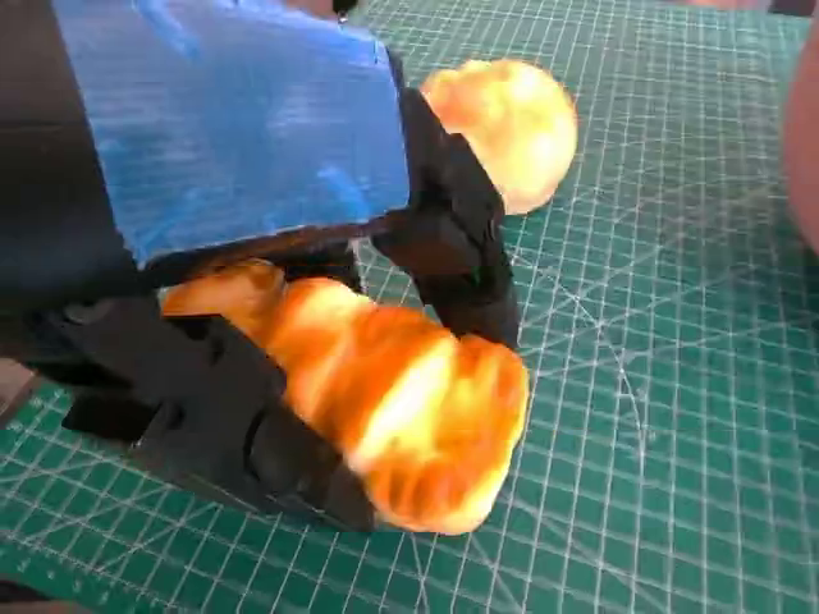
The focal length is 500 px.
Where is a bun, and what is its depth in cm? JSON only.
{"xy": [506, 128], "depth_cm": 19.9}
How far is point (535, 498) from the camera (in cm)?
15.7
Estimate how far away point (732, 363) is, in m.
0.184
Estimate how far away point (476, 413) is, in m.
0.129
